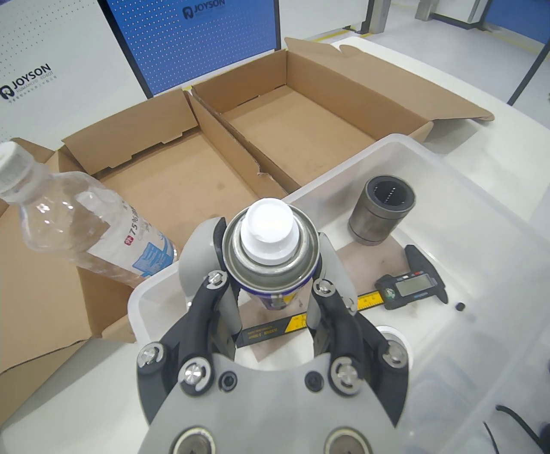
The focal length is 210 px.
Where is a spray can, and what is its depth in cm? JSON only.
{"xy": [266, 234], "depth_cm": 8.6}
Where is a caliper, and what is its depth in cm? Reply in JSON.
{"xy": [407, 286], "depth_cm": 21.5}
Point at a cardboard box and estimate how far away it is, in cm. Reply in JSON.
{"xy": [296, 128], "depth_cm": 37.1}
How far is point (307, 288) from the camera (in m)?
0.235
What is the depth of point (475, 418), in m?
0.106
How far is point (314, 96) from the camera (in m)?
0.399
